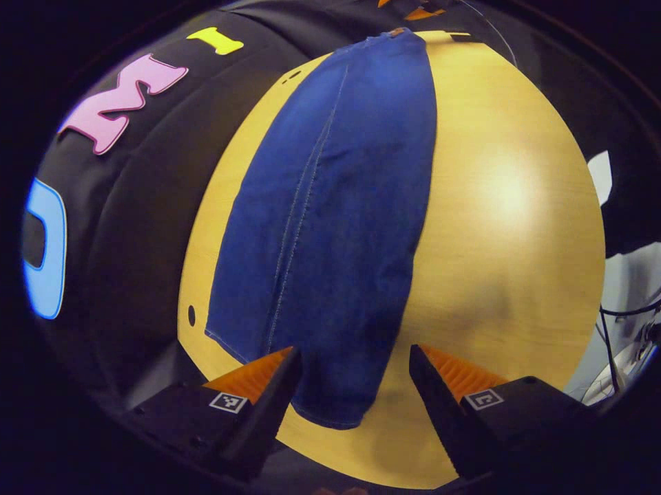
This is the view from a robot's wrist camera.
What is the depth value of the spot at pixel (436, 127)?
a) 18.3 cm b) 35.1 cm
a
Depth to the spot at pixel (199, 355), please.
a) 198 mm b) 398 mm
b
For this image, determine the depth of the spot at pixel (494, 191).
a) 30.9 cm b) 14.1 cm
b
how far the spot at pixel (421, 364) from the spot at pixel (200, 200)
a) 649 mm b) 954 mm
a
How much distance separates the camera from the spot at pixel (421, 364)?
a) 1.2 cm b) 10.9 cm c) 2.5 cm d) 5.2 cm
b
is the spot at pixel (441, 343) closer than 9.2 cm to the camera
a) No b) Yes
a
